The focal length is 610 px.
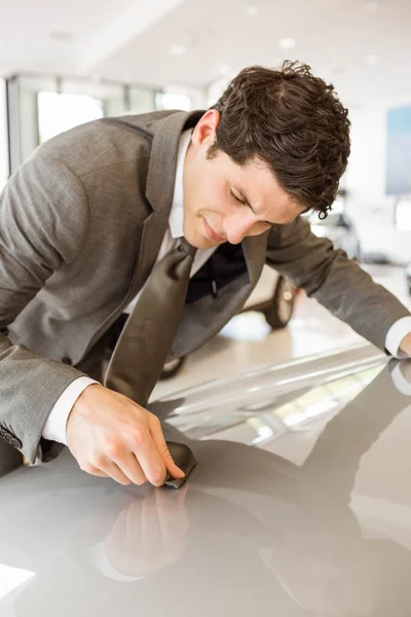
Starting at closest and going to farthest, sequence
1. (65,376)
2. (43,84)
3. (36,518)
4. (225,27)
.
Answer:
(36,518) < (65,376) < (225,27) < (43,84)

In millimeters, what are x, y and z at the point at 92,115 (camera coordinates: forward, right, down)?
(10797, -2007, -3437)

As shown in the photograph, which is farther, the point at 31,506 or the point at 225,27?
the point at 225,27

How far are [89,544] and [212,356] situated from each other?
122 inches

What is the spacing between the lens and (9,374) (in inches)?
29.5

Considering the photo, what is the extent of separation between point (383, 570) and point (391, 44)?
26.7ft

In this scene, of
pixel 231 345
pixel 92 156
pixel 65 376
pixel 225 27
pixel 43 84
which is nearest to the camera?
pixel 65 376

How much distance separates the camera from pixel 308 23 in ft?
21.9

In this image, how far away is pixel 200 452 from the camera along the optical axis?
74 centimetres

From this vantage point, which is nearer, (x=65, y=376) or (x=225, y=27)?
(x=65, y=376)

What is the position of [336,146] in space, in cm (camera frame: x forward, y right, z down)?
(91, 20, -24)

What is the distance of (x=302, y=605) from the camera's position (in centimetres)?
44

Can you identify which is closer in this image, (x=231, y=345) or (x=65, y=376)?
(x=65, y=376)

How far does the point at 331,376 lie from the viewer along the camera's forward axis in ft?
3.35

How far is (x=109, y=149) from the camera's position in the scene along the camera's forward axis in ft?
3.24

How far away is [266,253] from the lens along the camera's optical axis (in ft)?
4.67

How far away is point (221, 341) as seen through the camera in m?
3.98

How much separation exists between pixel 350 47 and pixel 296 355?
5.50 metres

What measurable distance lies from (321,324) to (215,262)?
11.1 feet

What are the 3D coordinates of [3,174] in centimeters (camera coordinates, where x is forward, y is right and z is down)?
(1016, -339, -225)

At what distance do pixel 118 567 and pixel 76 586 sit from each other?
0.13 feet

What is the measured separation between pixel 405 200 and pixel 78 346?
32.9 ft

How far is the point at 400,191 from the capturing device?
34.2 feet
